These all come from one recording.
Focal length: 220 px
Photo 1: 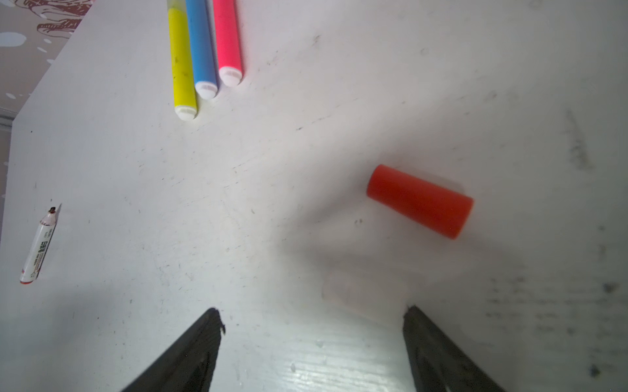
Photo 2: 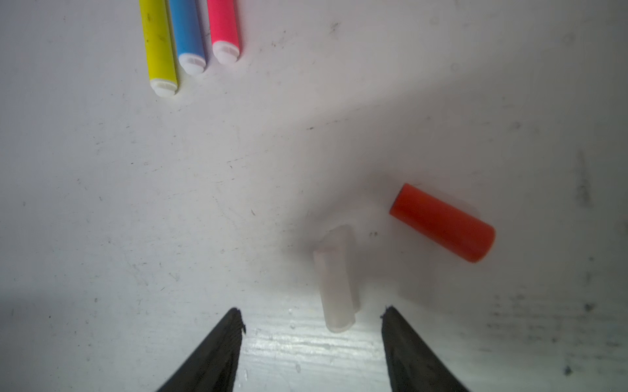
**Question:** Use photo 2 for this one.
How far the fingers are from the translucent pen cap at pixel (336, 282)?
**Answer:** The translucent pen cap at pixel (336, 282) is 28 millimeters away.

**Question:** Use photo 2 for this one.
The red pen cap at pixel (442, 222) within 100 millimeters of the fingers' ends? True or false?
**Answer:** true

